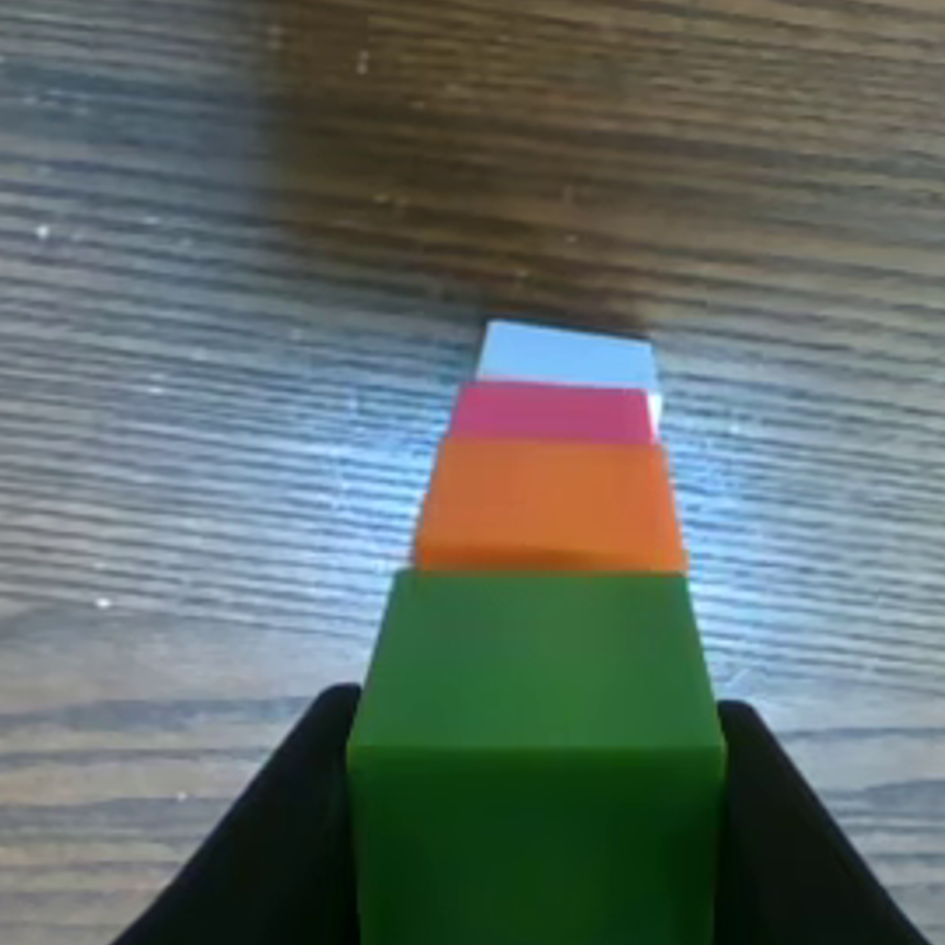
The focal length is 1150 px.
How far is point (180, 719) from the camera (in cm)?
20.6
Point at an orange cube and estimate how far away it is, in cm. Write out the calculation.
Location: (537, 505)
Endpoints: (425, 503), (674, 507)
Size in pixels = sqrt((674 - 425)^2 + (507 - 503)^2) = 249 px
Physical size: about 2.5 cm
Depth = focal length * physical size / size in pixels = 1150 * 2.5 / 249 = 11.5 cm
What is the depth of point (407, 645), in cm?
8.9
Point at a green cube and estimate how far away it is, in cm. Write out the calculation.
Location: (537, 757)
Endpoints: (351, 798), (719, 798)
Size in pixels = 719 - 351 = 368 px
Physical size: about 2.5 cm
Depth = focal length * physical size / size in pixels = 1150 * 2.5 / 368 = 7.8 cm
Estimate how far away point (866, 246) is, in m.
0.175
